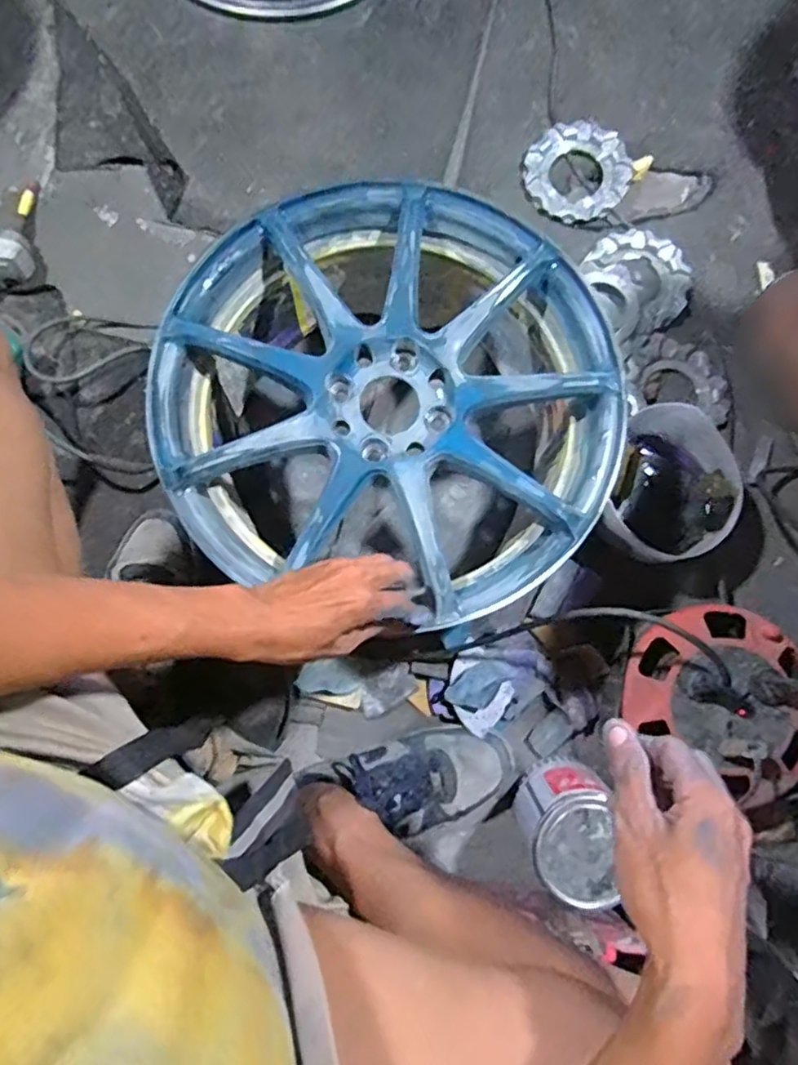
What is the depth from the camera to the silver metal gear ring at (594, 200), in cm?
83.9
